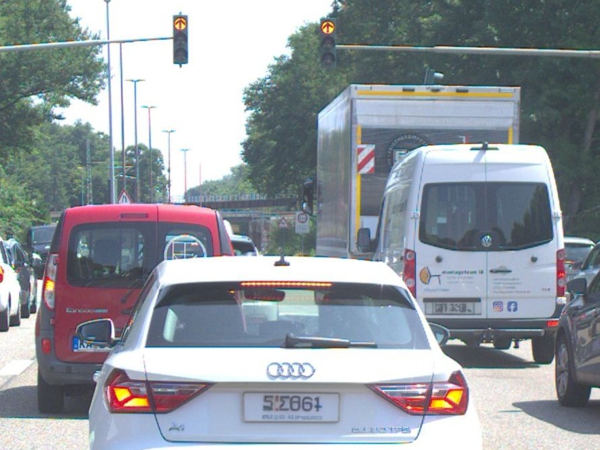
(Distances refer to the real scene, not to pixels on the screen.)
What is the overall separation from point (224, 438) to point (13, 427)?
865cm

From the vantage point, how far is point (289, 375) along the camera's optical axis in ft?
31.7

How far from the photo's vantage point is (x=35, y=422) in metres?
18.7

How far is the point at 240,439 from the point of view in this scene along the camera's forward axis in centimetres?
966

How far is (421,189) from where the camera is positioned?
28.8m

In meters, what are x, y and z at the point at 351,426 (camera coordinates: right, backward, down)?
(0.22, -9.70, 0.83)

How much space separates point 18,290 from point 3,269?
1.35 ft

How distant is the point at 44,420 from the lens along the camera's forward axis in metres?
18.9

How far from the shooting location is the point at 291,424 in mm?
9703

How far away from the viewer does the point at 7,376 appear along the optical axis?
80.1 ft

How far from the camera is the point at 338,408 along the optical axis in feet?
32.1

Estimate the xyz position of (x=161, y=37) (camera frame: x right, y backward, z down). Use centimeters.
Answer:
(-324, -5430, -436)

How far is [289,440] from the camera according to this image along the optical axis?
9650 millimetres

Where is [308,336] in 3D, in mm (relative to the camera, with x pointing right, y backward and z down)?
(38, -9720, 459)
